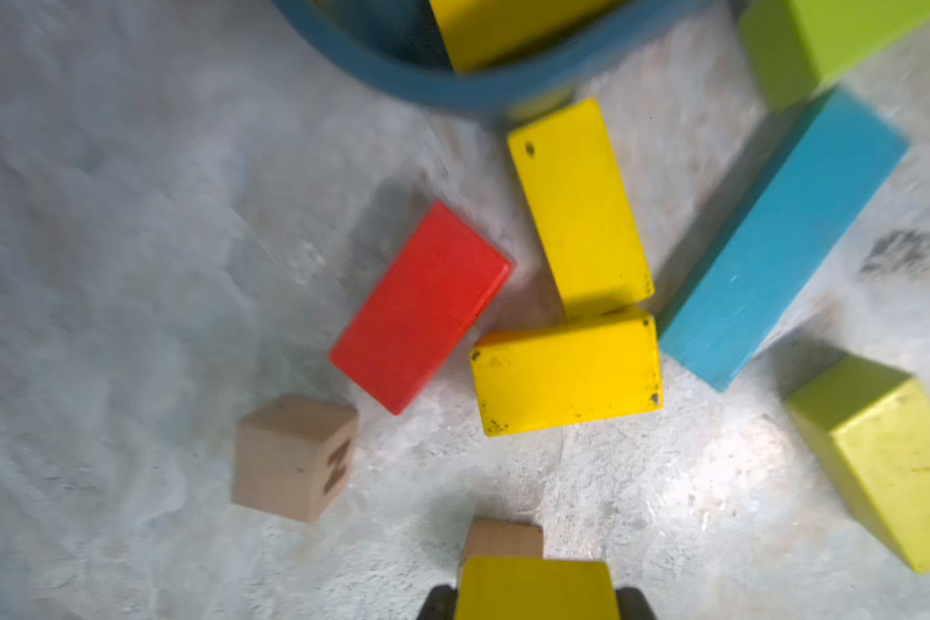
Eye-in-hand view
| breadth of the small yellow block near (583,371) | 3 cm |
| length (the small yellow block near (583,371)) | 6 cm |
